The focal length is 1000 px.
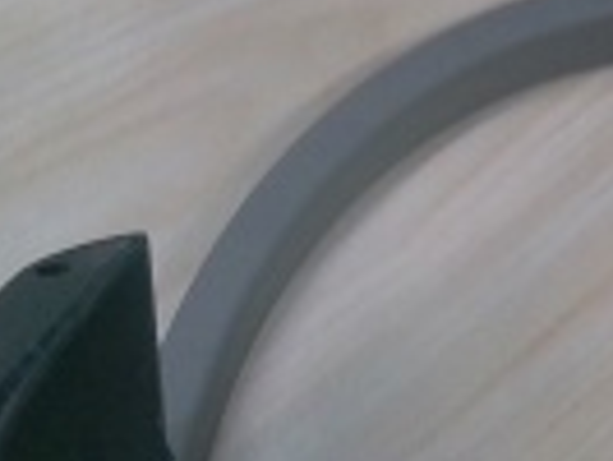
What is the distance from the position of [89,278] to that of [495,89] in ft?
0.33

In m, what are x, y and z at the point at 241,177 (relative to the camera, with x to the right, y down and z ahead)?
(-0.010, -0.008, 0.161)

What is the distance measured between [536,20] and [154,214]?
0.07 m

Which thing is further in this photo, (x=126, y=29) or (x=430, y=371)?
(x=126, y=29)

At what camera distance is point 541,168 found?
16.5cm

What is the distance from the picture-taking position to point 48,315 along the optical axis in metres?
0.08

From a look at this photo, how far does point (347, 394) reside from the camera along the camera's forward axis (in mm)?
146

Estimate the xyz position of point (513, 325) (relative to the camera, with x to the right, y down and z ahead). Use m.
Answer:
(0.032, 0.015, 0.152)

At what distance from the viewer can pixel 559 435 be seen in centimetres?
14.5

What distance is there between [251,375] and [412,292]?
0.091 feet

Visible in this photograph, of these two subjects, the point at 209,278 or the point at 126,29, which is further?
the point at 126,29

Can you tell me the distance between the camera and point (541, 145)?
16.8cm

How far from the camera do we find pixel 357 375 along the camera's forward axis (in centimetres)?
14.7

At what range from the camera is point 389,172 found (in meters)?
0.16

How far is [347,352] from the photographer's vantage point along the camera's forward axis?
14.9 cm

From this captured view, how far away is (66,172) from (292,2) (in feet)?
0.16

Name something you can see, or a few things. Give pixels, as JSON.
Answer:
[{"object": "flat grey plastic ring", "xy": [205, 371]}]
